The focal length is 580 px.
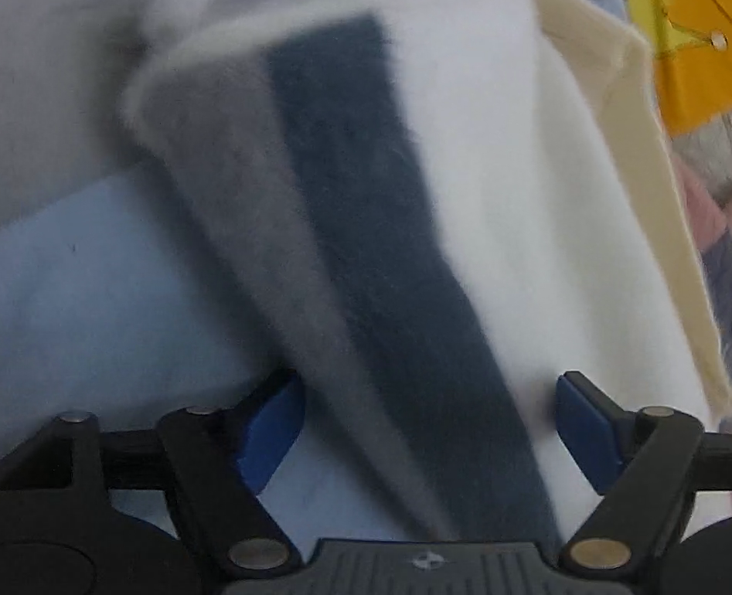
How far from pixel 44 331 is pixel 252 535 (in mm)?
78

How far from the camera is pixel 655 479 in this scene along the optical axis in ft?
0.25

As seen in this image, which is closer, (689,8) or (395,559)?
(395,559)

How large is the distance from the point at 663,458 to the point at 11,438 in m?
0.13

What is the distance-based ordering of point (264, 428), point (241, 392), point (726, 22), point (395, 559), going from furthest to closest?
point (726, 22) → point (241, 392) → point (264, 428) → point (395, 559)

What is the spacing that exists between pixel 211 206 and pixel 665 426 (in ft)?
0.36

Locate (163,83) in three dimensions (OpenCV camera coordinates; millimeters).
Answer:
(-48, -48, 123)

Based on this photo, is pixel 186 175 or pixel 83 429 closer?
pixel 83 429

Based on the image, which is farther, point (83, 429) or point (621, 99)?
point (621, 99)

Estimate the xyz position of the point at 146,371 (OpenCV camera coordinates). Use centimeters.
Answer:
(-5.4, 1.9, 13.5)

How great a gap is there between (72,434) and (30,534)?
0.03 meters

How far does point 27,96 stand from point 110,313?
5.7 centimetres

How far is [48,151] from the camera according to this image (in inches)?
4.81

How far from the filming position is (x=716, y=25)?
77.9 cm

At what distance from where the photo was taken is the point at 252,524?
71 mm

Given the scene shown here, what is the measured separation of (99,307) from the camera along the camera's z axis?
12.8 cm

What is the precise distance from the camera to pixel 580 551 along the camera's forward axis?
62mm

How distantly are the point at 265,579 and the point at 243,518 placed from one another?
0.043 ft

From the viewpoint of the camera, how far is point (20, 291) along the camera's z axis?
4.46 inches

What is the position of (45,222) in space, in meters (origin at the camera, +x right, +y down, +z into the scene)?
(-0.075, -0.016, 0.120)

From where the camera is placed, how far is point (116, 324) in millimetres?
131

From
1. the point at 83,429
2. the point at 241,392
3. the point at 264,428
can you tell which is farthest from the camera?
the point at 241,392

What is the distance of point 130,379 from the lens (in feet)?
0.43
